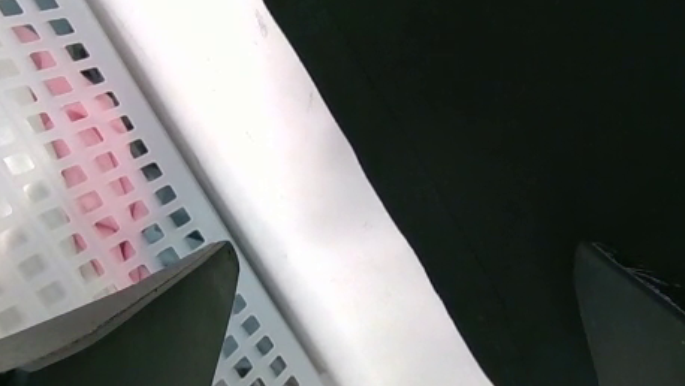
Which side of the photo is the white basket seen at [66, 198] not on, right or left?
right
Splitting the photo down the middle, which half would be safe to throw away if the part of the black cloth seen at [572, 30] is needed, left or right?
left
